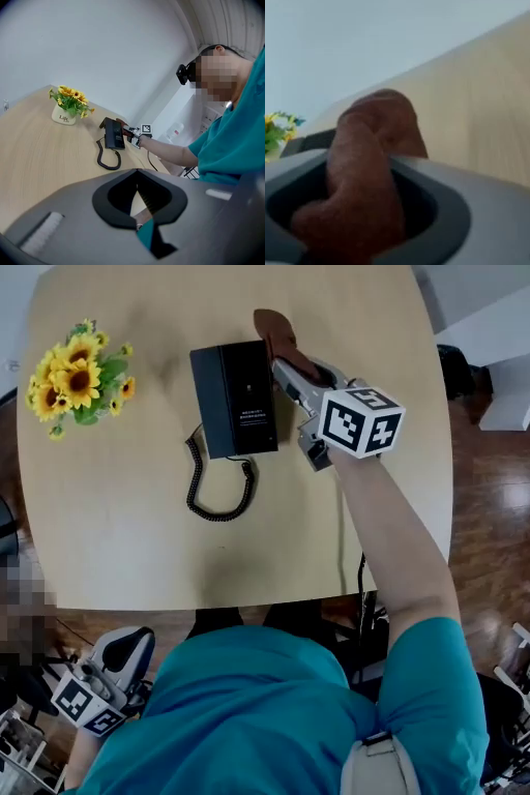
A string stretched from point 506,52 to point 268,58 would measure 1269 mm.
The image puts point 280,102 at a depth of 1134 mm.
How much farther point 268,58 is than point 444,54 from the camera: 321 mm.
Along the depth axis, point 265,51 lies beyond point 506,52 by 530 mm.
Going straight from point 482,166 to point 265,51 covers 1286 mm.
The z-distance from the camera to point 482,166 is 170 mm.
